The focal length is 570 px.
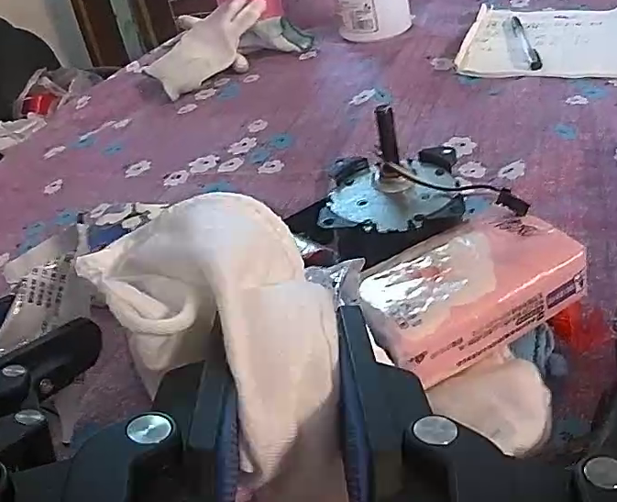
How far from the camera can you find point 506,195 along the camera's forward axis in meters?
0.205

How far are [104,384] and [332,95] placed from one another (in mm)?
336

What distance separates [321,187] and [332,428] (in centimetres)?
26.2

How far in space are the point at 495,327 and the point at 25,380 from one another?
5.65 inches

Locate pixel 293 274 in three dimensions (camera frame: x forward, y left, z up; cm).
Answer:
(12.1, 0.3, -0.5)

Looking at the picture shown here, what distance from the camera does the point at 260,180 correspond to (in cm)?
38.6

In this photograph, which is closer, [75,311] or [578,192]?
[75,311]

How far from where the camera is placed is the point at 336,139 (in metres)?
0.413

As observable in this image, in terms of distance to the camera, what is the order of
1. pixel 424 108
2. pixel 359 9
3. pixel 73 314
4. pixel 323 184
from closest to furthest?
pixel 73 314
pixel 323 184
pixel 424 108
pixel 359 9

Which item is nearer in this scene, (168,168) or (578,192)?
(578,192)

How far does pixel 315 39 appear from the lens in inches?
25.12

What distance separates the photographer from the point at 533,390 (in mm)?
161

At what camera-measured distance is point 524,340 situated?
183 mm

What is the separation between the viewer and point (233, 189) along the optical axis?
1.256ft

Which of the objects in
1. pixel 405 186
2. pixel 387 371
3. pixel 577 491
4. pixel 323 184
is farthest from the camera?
pixel 323 184

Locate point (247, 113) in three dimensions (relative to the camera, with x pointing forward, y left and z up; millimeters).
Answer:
(494, 55, 123)

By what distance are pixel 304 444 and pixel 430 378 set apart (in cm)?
6.9

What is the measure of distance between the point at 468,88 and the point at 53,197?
35.6cm

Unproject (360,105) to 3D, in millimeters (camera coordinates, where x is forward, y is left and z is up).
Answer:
(450, -44, 118)

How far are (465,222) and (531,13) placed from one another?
18.16 inches

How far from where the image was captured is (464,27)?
564mm

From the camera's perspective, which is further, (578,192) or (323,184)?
(323,184)

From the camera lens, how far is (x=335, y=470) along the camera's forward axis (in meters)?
0.113
